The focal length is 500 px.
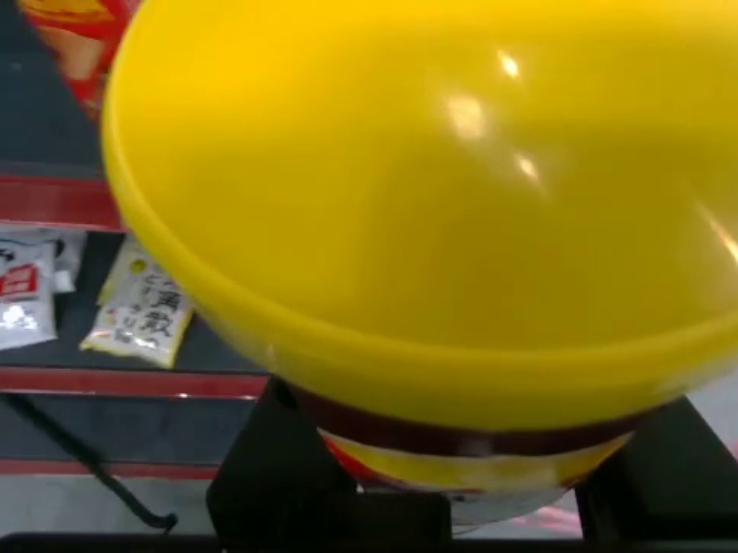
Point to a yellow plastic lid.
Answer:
(508, 200)

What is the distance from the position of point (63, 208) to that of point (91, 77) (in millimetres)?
117

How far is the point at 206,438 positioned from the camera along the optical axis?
1.086m

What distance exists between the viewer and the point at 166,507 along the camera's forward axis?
1072 mm

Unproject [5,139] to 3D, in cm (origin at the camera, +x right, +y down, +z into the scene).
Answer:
(-27.1, -10.3, 40.5)

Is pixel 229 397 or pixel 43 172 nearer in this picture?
pixel 43 172

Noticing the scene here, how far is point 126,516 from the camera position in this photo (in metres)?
1.068

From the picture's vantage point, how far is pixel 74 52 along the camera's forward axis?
1.046ft

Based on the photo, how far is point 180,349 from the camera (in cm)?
76.2

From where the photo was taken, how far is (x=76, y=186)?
39.3cm

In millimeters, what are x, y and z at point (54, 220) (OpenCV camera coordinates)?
(-240, -43, 411)

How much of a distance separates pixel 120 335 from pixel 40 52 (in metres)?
0.405

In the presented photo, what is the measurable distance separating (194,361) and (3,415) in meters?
0.650

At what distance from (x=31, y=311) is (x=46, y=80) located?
0.441m

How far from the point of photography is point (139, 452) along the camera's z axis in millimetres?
1079

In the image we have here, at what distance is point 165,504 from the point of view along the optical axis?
42.27 inches
